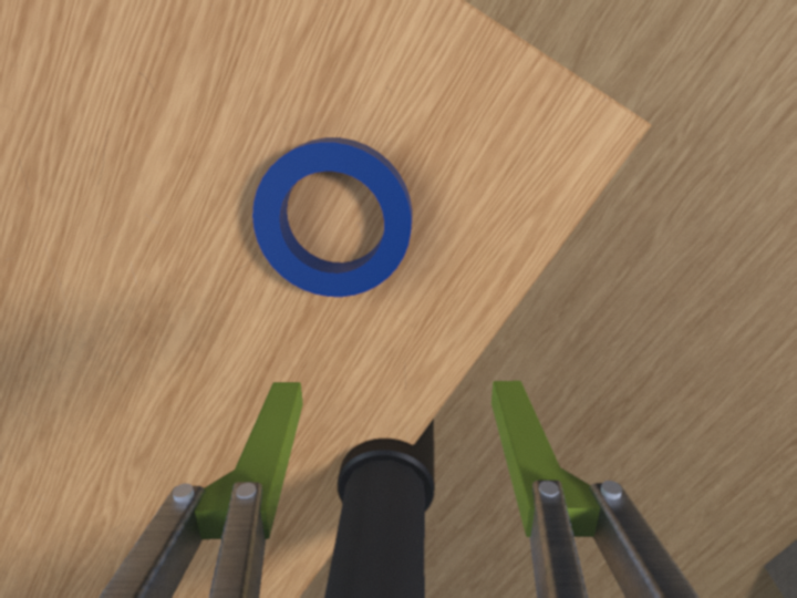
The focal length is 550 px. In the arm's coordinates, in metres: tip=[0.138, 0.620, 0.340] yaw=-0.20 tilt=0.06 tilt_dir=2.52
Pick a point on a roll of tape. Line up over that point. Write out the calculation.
Roll of tape: at (308, 264)
Spot straight below the gripper: (415, 201)
Error right in the image ≈ -0.079 m
Error up in the image ≈ -0.044 m
Image right, in the arm's axes = (cos(yaw), sin(yaw)) = (cos(-0.20), sin(-0.20)) = (0.980, -0.199)
Image up, in the arm's axes = (-sin(yaw), cos(yaw)) = (0.199, 0.980)
Move = error right × image right + error up × image up = -0.079 × (0.980, -0.199) + (-0.044) × (0.199, 0.980) = (-0.086, -0.027) m
Target = tip + move = (0.138, 0.620) + (-0.086, -0.027) = (0.052, 0.593) m
Length of the move = √((-0.086)² + (-0.027)²) = 0.090 m
Lined up already (within 0.02 m)? 0.090 ≥ 0.02, so no
